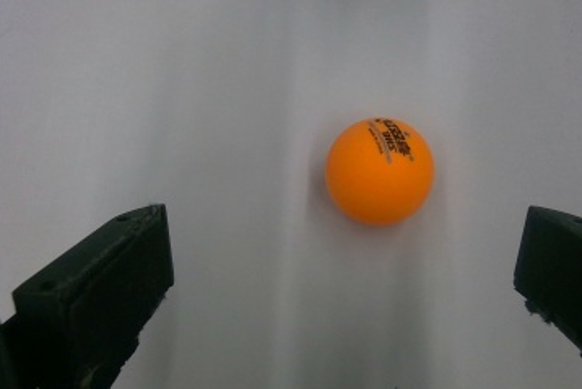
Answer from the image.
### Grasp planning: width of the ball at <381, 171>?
3.7cm wide.

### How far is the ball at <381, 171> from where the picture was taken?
11.5cm.

